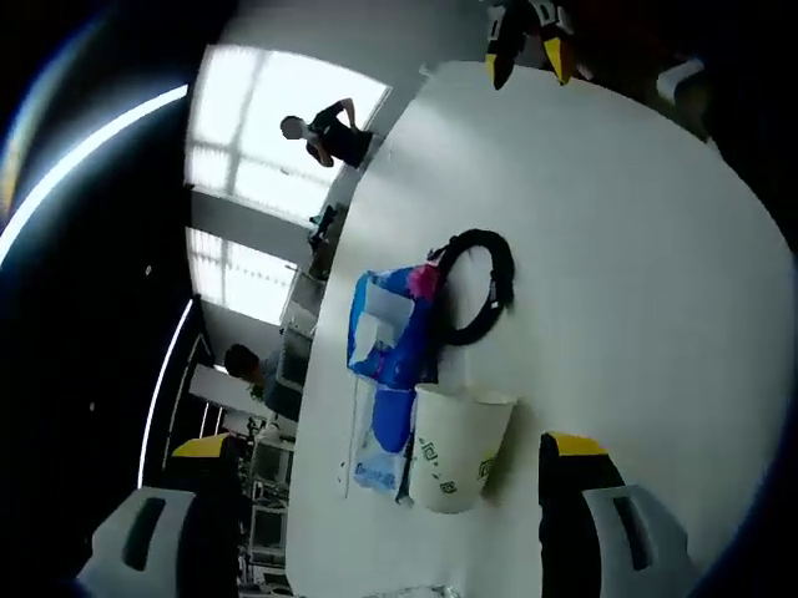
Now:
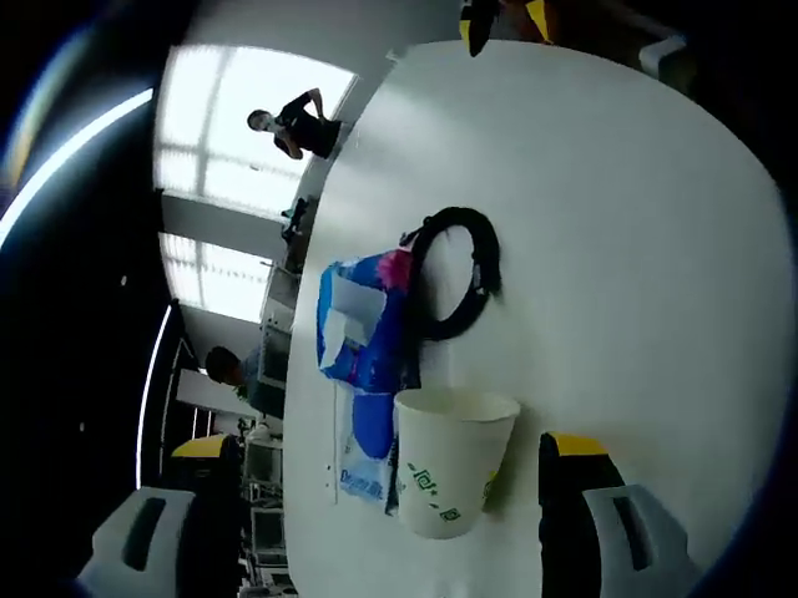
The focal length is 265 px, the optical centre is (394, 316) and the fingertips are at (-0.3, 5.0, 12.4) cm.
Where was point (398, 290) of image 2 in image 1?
[424, 300]
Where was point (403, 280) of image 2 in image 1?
[429, 292]
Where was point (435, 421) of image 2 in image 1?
[443, 400]
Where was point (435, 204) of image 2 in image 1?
[460, 225]
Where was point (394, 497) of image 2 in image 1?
[405, 487]
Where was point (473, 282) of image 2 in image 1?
[489, 296]
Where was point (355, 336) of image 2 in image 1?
[385, 338]
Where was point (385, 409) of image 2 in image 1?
[405, 405]
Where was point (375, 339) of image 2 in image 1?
[402, 341]
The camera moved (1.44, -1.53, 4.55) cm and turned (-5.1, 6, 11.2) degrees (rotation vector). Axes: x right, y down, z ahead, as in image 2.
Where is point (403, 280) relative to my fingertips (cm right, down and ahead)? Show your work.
Same point in image 1: (429, 292)
Lens distortion: too large to triangulate
Depth by eye ≈ 24.6 cm
Right of the camera = (x - centre x) * depth / focal length = (403 - 394) * 24.6 / 265 = 0.8 cm
Down from the camera = (y - centre y) * depth / focal length = (280 - 316) * 24.6 / 265 = -3.3 cm
From the fingertips = (right, down, depth) - fingertips = (0.8, -3.3, 24.6) - (-0.3, 5.0, 12.4) = (1.1, -8.3, 12.2) cm
Between the fingers? no
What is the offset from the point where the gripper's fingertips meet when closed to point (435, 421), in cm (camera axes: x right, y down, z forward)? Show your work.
Same point in image 1: (443, 400)
Lens distortion: small
With the camera's turn undone = (443, 400) rotated by (5.1, -6, -11.2) degrees = (427, 366)
Shift in y = 366 - 421 = -55 px
Pixels from centre = 366 - 316 = 50 px
Depth = (focal length * move down - pixels from centre * move ahead) / shift = (265 * (-1.53) - 50 * 4.55) / (-55) = (-405.45 - 227.5) / (-55) = -632.95 / (-55) = 11.5 cm
Right of the camera ≈ 1.9 cm
Down from the camera ≈ 4.9 cm
From the fingertips = (right, down, depth) - fingertips = (1.9, 4.9, 11.5) - (-0.3, 5.0, 12.4) = (2.2, -0.1, -0.9) cm
Between the fingers? maybe
